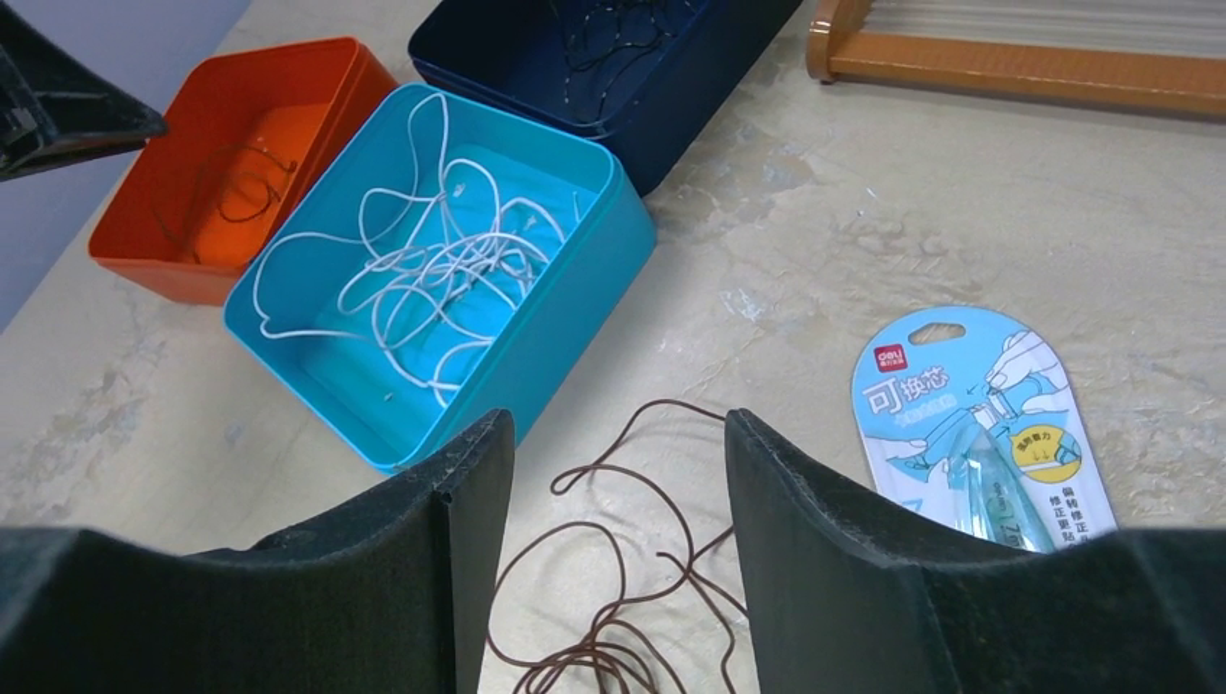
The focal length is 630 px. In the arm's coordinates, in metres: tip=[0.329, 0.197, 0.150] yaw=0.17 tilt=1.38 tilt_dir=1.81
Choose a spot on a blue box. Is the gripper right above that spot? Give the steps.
Blue box: pixel (551, 166)
Where the gripper would land: (737, 533)
Offset right in the image ≈ -0.086 m
Offset up in the image ≈ 0.214 m
Image right, in the arm's axes = (cos(yaw), sin(yaw)) = (cos(0.17), sin(0.17)) = (0.986, 0.169)
Image up, in the arm's axes = (-sin(yaw), cos(yaw)) = (-0.169, 0.986)
Move = offset right × image right + offset up × image up = -0.086 × (0.986, 0.169) + 0.214 × (-0.169, 0.986) = (-0.121, 0.196) m
Goal = tip + move = (0.329, 0.197) + (-0.121, 0.196) = (0.208, 0.393) m
Length of the move = √((-0.121)² + 0.196²) = 0.230 m
Lined up (within 0.02 m)? 0.230 ≥ 0.02, so no
